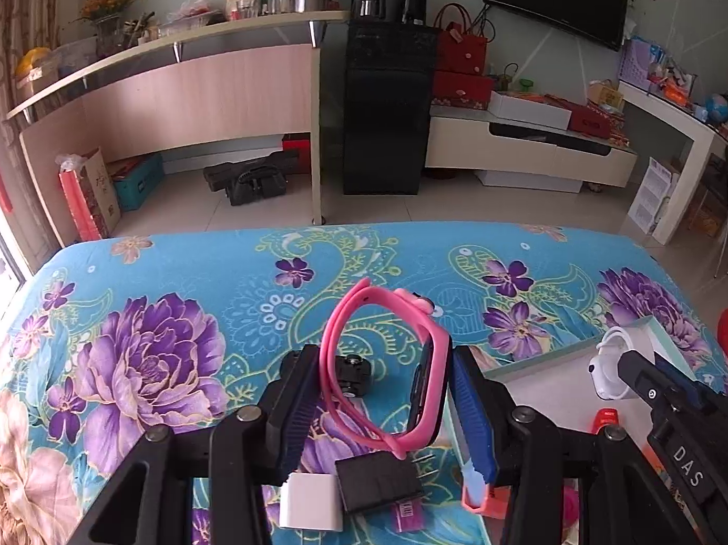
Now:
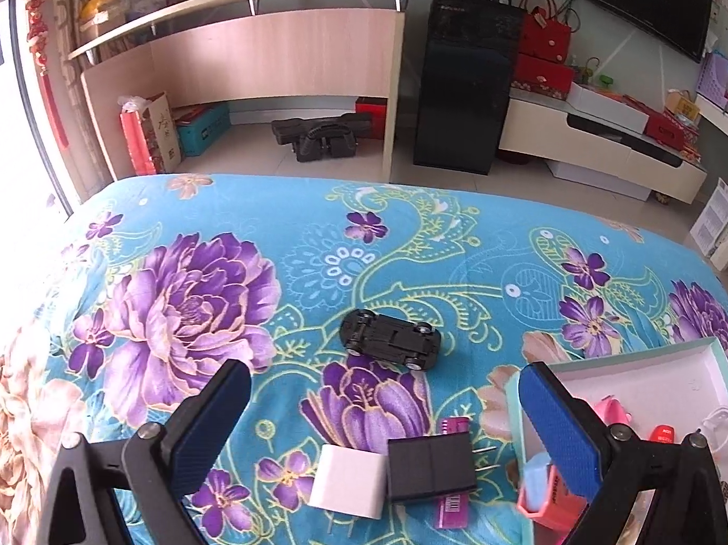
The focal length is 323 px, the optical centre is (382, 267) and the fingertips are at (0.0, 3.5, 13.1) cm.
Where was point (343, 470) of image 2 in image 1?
[302, 493]
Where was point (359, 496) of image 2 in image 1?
[321, 513]
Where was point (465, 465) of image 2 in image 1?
[408, 474]
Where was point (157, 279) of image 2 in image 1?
[115, 344]
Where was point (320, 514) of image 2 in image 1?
[292, 534]
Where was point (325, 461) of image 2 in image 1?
[285, 487]
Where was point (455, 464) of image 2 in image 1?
[398, 474]
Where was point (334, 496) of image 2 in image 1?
[299, 516]
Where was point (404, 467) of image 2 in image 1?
[353, 483]
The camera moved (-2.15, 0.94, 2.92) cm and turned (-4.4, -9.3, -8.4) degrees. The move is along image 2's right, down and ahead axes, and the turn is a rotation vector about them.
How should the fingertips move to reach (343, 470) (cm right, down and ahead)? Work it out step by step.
Match in image 1: (302, 493)
Lens distortion: too large to triangulate
Depth ≈ 15.9 cm
Right of the camera ≈ -2.3 cm
Down from the camera ≈ 11.7 cm
Offset = (right, down, depth) - fingertips = (-2.3, 11.7, 15.9) - (0.0, 3.5, 13.1) = (-2.3, 8.2, 2.8) cm
Between the fingers? no
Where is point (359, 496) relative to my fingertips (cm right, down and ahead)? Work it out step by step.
Match in image 1: (321, 513)
Lens distortion: too large to triangulate
Depth ≈ 14.9 cm
Right of the camera ≈ -1.3 cm
Down from the camera ≈ 12.9 cm
Offset = (right, down, depth) - fingertips = (-1.3, 12.9, 14.9) - (0.0, 3.5, 13.1) = (-1.3, 9.4, 1.8) cm
Between the fingers? no
